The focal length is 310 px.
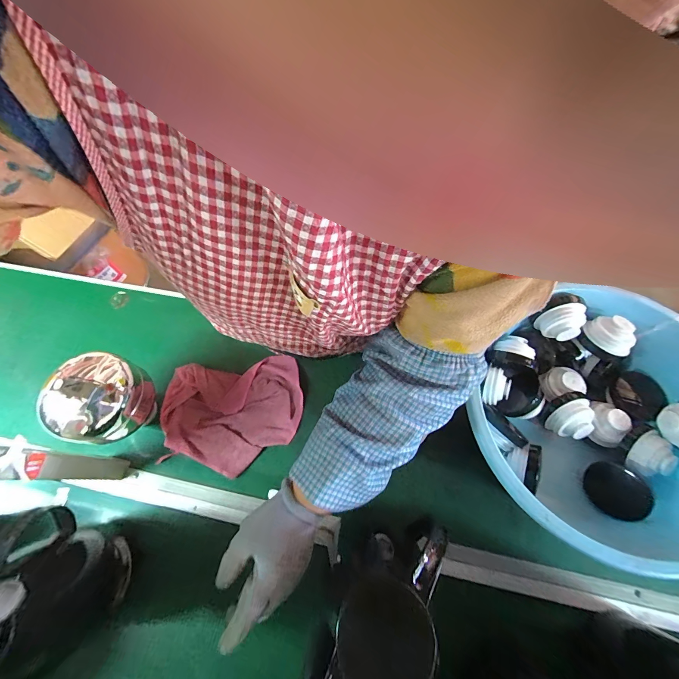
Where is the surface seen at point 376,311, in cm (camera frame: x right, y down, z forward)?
(3.4, -2.6, 28.7)

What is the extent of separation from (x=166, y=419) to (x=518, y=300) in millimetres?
549

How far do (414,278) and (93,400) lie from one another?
462mm

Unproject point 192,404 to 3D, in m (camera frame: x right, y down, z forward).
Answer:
(-0.256, 0.113, 0.546)

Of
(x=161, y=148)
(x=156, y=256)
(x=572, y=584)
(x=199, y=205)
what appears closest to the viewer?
(x=161, y=148)

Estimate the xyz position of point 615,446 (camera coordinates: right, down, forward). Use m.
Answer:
(0.421, 0.163, 0.479)

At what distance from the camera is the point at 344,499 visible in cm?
32.9

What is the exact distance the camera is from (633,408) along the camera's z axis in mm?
528

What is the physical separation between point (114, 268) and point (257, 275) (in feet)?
4.673

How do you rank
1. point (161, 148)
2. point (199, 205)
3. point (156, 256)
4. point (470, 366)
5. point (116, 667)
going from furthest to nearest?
point (116, 667)
point (470, 366)
point (156, 256)
point (199, 205)
point (161, 148)

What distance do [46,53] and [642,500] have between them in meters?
0.715

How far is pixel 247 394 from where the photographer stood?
556 millimetres

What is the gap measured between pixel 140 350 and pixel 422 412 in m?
0.570

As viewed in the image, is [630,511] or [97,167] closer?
[97,167]

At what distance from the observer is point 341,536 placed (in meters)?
0.411

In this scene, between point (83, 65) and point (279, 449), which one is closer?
point (83, 65)

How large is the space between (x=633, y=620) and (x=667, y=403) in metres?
0.309

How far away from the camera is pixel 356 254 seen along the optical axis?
24.2cm

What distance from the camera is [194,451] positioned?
20.19 inches

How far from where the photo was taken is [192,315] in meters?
0.658

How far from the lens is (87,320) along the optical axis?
0.631m

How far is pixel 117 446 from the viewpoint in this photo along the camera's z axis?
542mm

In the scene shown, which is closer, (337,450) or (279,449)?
(337,450)
